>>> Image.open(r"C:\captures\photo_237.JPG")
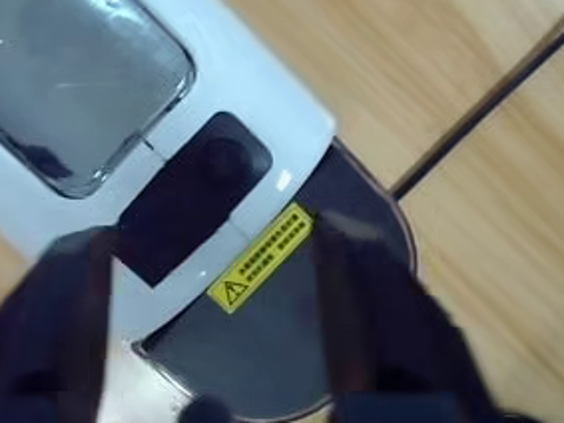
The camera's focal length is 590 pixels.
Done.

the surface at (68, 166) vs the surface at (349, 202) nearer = surface at (68, 166)
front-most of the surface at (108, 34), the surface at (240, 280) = surface at (108, 34)
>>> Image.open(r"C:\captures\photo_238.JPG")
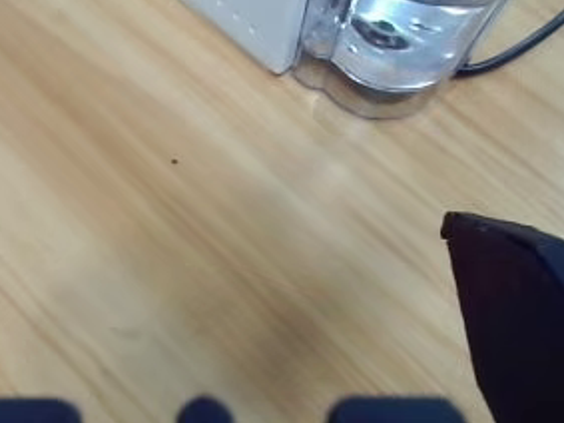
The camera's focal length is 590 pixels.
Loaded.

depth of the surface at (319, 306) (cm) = 28.0
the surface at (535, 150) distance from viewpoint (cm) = 32.9
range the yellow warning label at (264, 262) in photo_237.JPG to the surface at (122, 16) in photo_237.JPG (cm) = 9.7
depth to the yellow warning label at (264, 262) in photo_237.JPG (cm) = 21.1
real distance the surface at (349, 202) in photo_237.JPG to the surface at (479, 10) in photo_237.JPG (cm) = 24.9
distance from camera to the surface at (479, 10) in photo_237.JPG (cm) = 41.0
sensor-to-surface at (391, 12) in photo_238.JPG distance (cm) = 26.2
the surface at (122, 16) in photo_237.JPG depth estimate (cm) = 14.9
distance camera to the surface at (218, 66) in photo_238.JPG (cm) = 32.7
